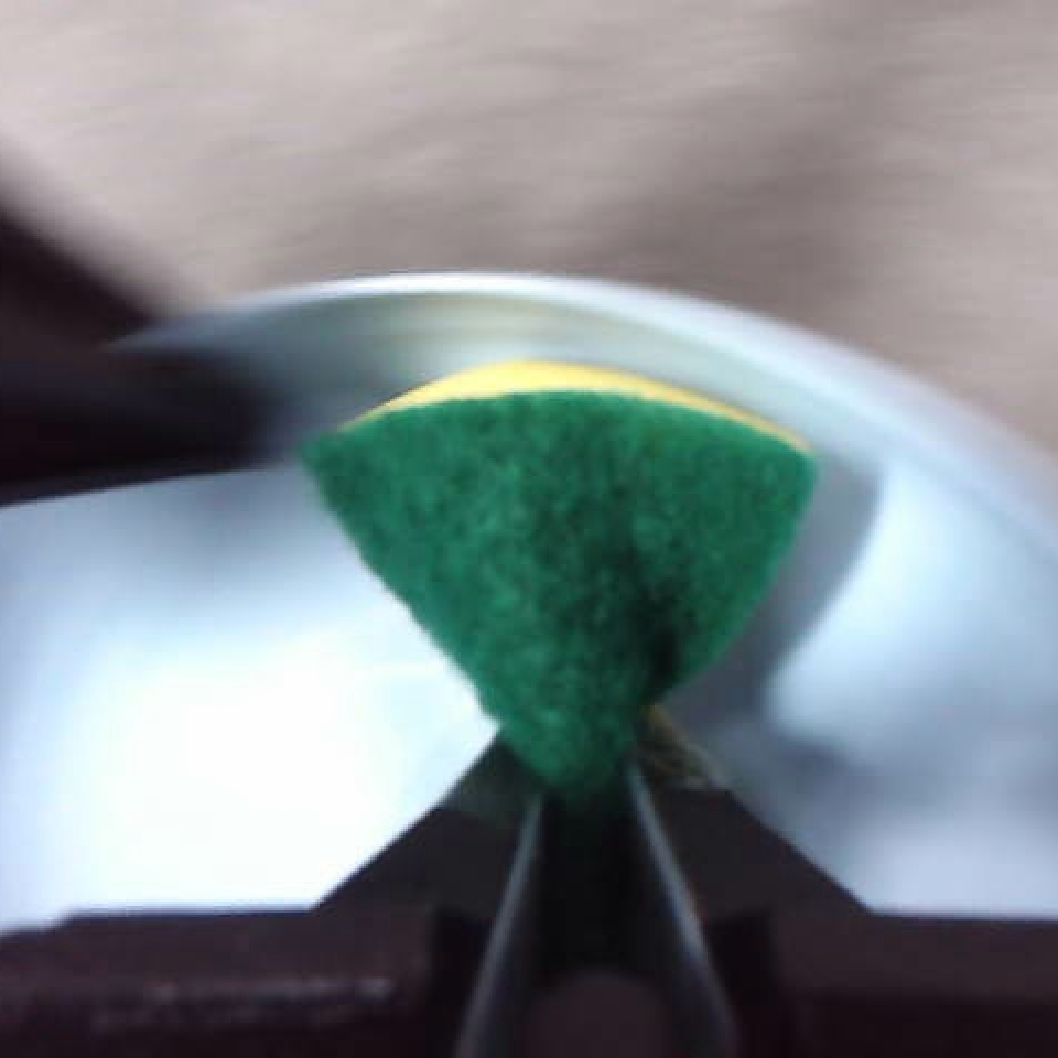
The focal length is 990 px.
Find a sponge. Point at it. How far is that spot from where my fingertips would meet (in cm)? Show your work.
Where the fingertips would meet: at (583, 717), depth ≈ 13.4 cm
Sponge: at (578, 523), depth ≈ 10.9 cm
Ahead = object depth - fingertip depth = 10.9 - 13.4 = -2.5 cm
Right of the fingertips ≈ 0.0 cm
Down from the fingertips ≈ -2.6 cm
Distance = √(ahead² + right² + down²) = √((-2.5)² + 0.0² + (-2.6)²) = 3.6 cm
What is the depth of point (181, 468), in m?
0.159
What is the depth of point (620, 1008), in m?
0.077
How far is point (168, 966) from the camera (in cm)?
5.4
